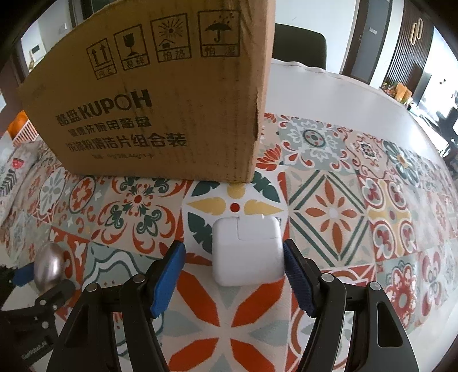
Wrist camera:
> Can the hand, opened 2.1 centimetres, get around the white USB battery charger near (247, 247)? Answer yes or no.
No.
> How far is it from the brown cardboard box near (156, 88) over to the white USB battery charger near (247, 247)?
That's roughly 10.3 centimetres.
